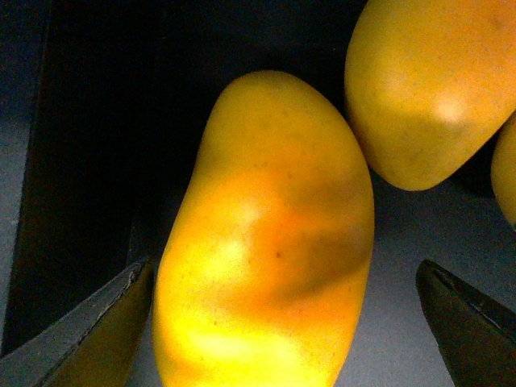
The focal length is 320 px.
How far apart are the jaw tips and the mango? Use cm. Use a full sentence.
The distance from the fingertips to the mango is 3.1cm.
